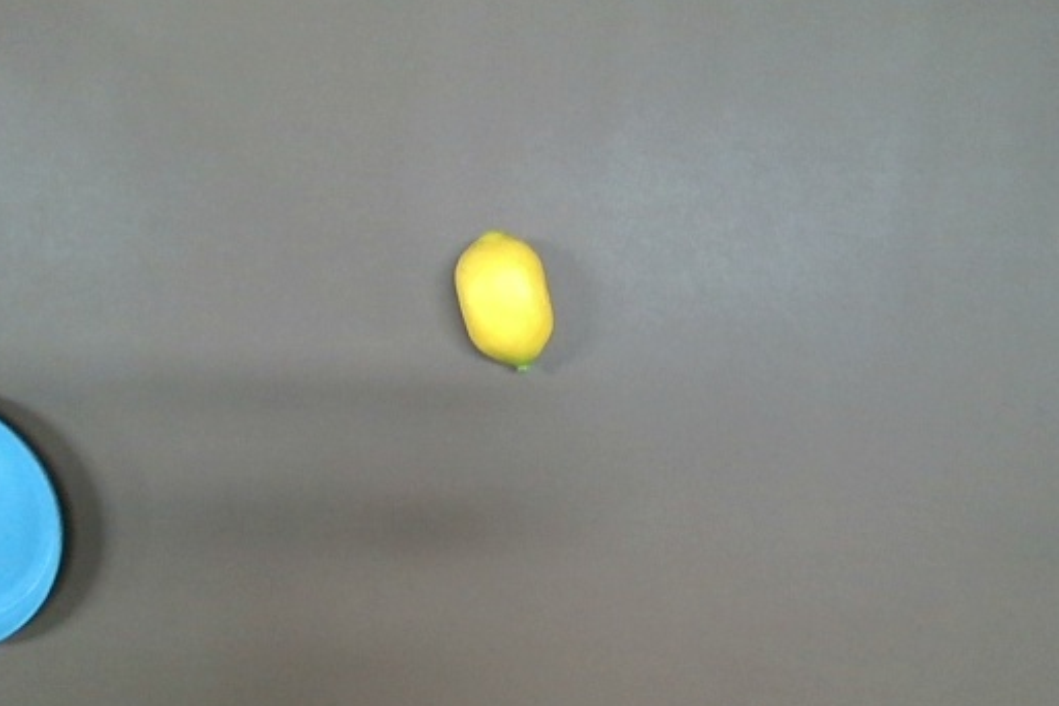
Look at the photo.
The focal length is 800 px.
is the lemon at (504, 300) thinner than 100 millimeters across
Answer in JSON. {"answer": true}
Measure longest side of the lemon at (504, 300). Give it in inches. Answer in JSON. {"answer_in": 3.6}
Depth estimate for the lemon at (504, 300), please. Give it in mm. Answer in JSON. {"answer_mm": 510}
